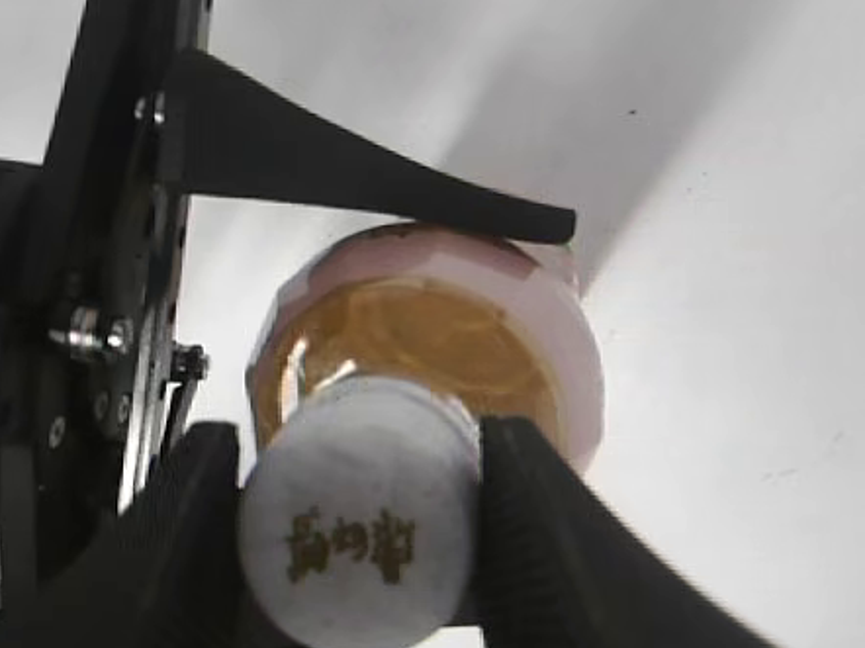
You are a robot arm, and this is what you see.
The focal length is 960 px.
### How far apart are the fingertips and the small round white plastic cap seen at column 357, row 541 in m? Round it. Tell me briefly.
About 0.01 m.

